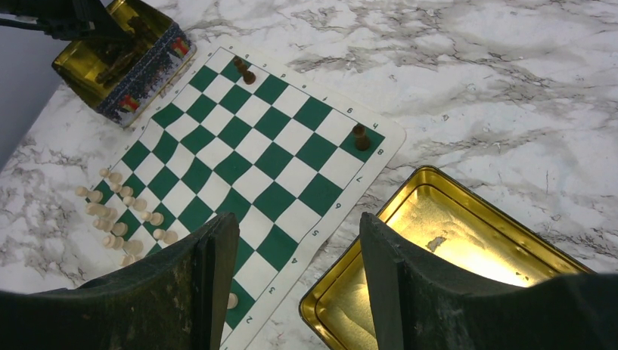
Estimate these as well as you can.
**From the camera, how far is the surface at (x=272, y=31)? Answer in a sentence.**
The camera sees the surface at (x=272, y=31) at a depth of 47.5 centimetres.

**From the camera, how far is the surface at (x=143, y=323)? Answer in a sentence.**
The camera sees the surface at (x=143, y=323) at a depth of 6.5 centimetres.

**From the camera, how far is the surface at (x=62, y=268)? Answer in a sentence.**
The camera sees the surface at (x=62, y=268) at a depth of 42.8 centimetres.

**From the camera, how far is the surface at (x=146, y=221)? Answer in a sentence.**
The camera sees the surface at (x=146, y=221) at a depth of 41.2 centimetres.

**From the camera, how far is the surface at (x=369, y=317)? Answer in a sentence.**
The camera sees the surface at (x=369, y=317) at a depth of 29.4 centimetres.

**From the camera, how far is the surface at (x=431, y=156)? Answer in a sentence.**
The camera sees the surface at (x=431, y=156) at a depth of 33.8 centimetres.

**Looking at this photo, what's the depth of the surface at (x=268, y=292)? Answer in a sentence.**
The depth of the surface at (x=268, y=292) is 33.4 centimetres.

